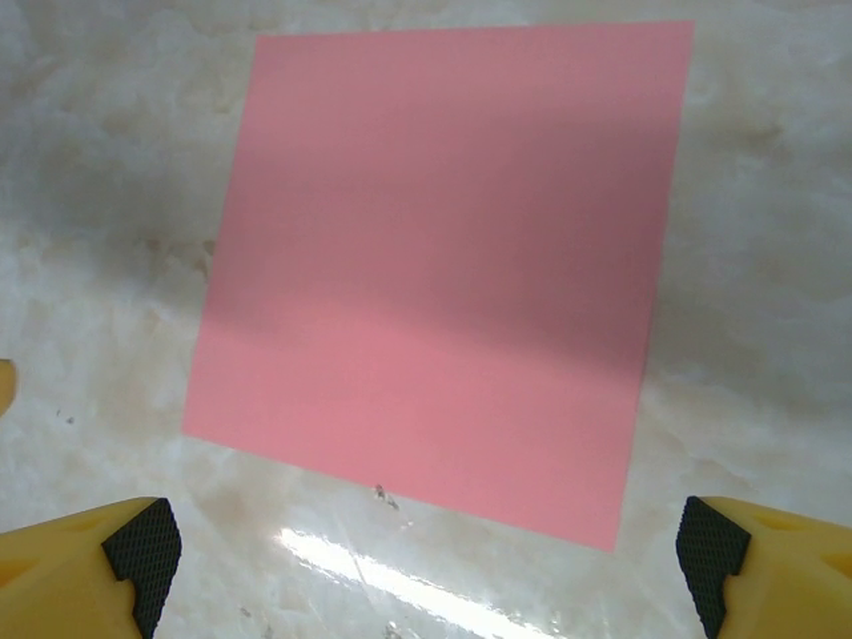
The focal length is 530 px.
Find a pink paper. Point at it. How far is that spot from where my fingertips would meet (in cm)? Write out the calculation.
Where the fingertips would meet: at (429, 523), depth ≈ 9.3 cm
Pink paper: at (427, 320), depth ≈ 21.5 cm
Ahead = object depth − fingertip depth = 21.5 − 9.3 = 12.2 cm
Right of the fingertips ≈ 0.0 cm
Down from the fingertips ≈ -3.7 cm
Total distance = √(ahead² + right² + down²) = √(12.2² + 0.0² + (-3.7)²) = 12.7 cm
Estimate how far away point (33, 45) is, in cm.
31.0
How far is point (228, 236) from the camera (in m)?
0.25
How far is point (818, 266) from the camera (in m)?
0.17
